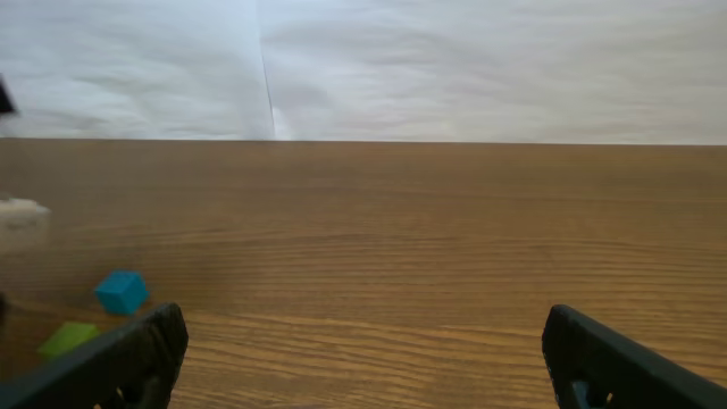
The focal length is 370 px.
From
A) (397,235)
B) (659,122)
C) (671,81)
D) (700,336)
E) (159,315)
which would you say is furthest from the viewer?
(659,122)

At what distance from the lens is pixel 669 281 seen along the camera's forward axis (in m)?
0.339

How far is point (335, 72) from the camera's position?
577 millimetres

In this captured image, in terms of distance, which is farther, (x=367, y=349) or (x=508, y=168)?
(x=508, y=168)

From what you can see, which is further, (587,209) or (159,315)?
(587,209)

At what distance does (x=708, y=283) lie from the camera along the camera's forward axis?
1.096 feet

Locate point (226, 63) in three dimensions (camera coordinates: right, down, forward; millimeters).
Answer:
(-215, -232, 590)

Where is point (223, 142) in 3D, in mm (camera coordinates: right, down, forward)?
(-243, -116, 651)

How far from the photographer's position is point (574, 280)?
0.345m

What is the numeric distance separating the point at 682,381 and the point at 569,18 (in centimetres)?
56.7

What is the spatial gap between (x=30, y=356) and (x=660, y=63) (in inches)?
30.84

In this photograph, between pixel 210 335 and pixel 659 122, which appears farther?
pixel 659 122

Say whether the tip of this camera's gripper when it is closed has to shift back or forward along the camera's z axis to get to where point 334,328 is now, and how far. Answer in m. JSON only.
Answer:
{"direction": "forward", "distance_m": 0.209}

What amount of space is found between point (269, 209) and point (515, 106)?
0.401 metres

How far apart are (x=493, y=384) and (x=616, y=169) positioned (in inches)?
16.09

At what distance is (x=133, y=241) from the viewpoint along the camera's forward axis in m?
0.419

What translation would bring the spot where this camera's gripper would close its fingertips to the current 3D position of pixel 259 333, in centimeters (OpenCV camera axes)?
(-8.5, 7.3, 20.7)

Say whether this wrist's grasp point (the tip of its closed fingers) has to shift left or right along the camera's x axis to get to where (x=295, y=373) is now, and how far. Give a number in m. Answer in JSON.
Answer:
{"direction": "left", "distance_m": 0.049}

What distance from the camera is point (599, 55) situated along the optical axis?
518 mm

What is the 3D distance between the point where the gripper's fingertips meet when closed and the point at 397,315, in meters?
0.228

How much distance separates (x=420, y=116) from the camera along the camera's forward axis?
23.65 inches

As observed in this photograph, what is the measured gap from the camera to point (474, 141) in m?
0.614

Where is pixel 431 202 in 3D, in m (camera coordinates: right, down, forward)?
(0.087, -0.007, 0.465)

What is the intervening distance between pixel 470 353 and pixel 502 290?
7.9 cm

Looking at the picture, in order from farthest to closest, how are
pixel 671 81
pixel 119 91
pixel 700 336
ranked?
pixel 119 91 > pixel 671 81 > pixel 700 336

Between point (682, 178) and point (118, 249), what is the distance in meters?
0.703

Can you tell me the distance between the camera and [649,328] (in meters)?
0.295
